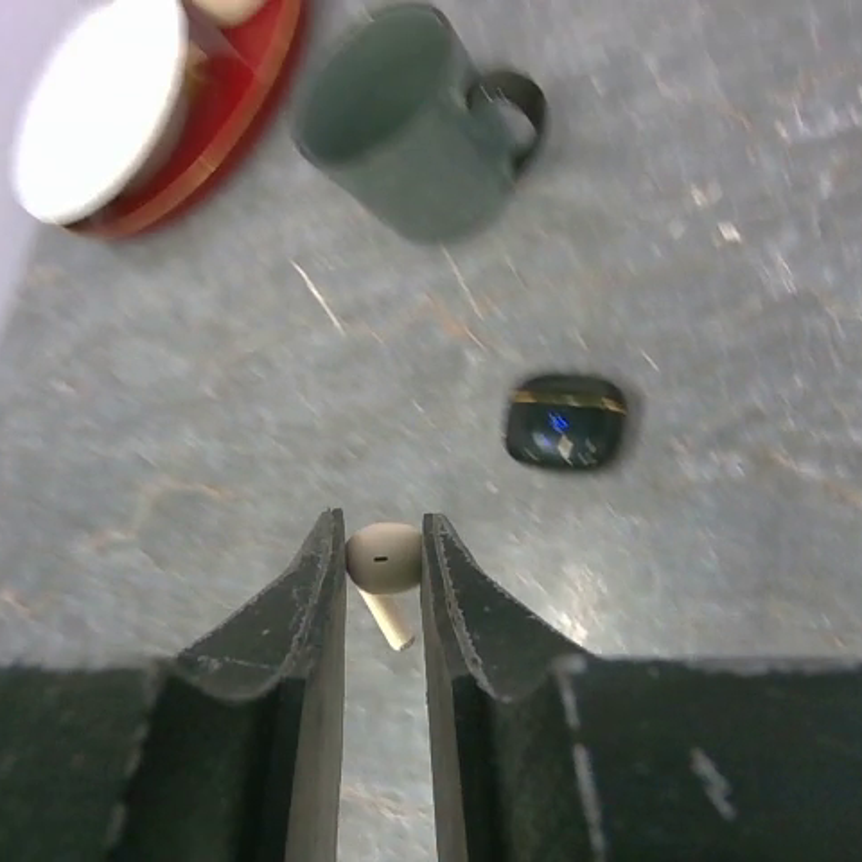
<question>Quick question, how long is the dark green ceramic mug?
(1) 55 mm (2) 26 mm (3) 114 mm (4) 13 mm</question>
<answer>(3) 114 mm</answer>
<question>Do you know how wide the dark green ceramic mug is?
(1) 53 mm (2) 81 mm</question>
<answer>(2) 81 mm</answer>
